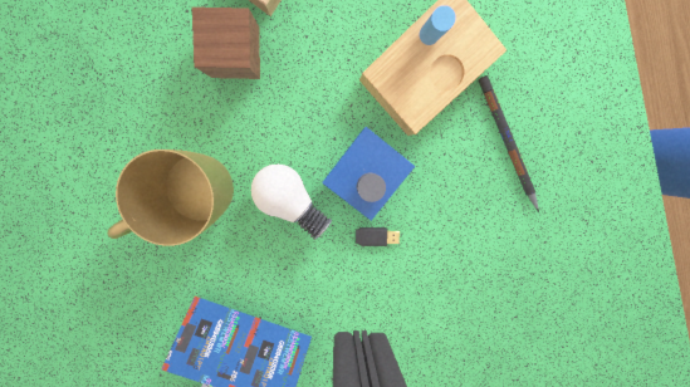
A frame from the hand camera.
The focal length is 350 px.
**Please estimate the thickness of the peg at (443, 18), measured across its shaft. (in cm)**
1.8

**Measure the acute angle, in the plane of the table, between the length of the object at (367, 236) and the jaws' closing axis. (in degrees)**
1

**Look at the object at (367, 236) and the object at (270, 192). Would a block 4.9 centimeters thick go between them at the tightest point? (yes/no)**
no

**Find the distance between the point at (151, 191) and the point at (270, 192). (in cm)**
11.3

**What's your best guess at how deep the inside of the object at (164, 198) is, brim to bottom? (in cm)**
7.4

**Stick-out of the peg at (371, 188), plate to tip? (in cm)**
1.5

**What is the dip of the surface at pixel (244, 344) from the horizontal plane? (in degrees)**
31

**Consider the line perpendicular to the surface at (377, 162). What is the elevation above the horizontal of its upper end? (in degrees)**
90

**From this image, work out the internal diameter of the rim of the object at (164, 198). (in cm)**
7.2

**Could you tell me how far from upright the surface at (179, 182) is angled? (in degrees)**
90

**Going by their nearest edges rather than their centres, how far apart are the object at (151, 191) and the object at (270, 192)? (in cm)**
2.0

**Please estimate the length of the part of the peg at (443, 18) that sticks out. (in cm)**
3.6

